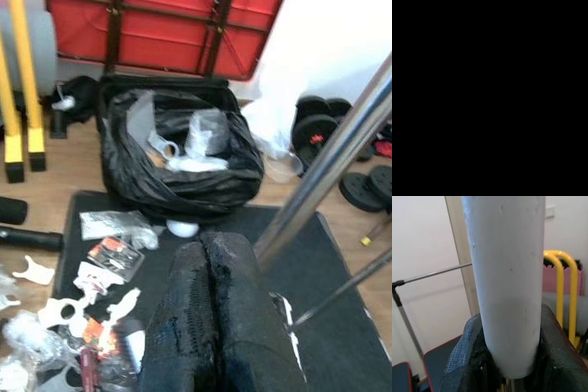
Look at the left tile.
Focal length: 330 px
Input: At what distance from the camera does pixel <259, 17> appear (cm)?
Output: 121.7
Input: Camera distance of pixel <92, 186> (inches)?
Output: 41.4
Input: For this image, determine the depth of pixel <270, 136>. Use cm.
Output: 135.4
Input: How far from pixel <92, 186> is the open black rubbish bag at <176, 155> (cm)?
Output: 29.0
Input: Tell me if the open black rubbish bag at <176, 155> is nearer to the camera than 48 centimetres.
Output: no
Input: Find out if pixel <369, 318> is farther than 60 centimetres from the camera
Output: yes
